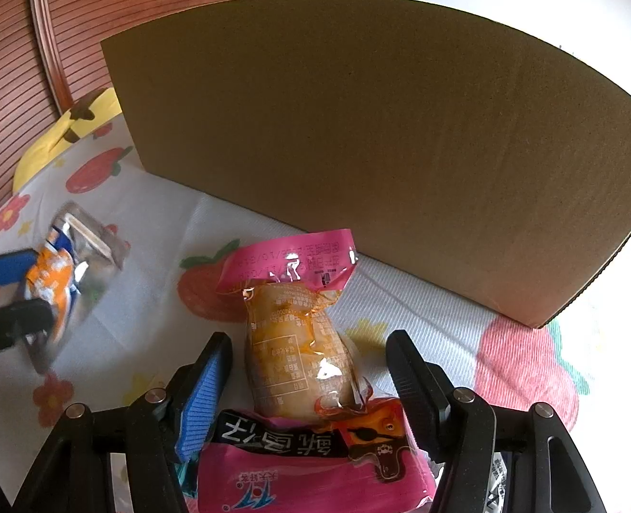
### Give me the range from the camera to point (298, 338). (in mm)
94 millimeters

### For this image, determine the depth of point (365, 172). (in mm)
115 millimeters

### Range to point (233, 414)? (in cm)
8.8 centimeters

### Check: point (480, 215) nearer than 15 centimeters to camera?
yes

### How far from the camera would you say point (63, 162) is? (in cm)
24.6 centimeters

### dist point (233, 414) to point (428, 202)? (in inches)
4.2 inches

